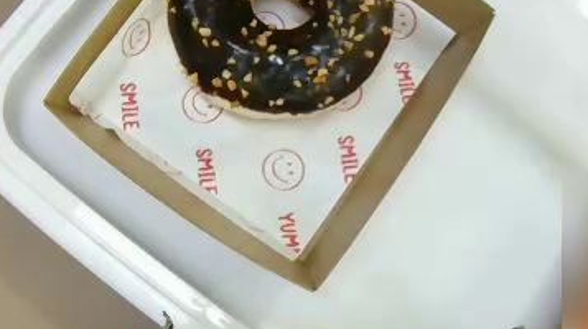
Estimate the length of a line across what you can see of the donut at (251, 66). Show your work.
True span ≈ 9.0 cm
Edges: (168, 12), (392, 12)
Span in pixels = 392 - 168 = 224 px
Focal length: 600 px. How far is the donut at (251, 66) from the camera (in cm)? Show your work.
Distance from the camera = focal length × true span / span in pixels = 600 × 9.0 / 224 = 24.1 cm
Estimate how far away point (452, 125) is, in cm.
26.3
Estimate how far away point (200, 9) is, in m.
0.224
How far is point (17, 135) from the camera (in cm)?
22.2
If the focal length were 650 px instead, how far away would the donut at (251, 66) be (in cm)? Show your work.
Distance from the camera = focal length × true span / span in pixels = 650 × 9.0 / 224 = 26.1 cm
